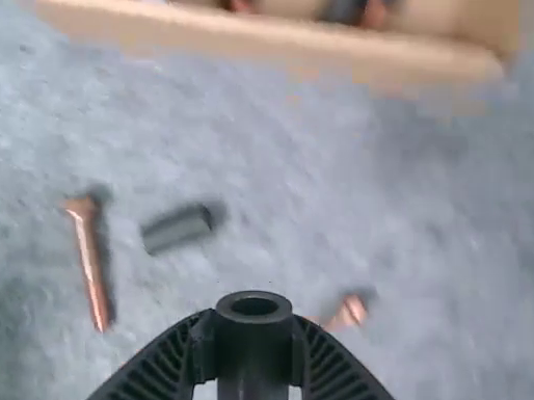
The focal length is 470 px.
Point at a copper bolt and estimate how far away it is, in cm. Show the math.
Pixel: (80, 208)
Edge pixels: (78, 199), (109, 320)
Span in the image = sqrt((109 - 78)^2 + (320 - 199)^2) = 125 px
Actual span: about 6.8 cm
Distance = focal length * actual span / span in the image = 470 * 6.8 / 125 = 25.6 cm
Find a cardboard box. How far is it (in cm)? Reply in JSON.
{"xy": [448, 54], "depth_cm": 17.2}
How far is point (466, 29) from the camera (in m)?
0.226
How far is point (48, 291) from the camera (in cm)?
25.8
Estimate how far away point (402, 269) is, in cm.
25.4
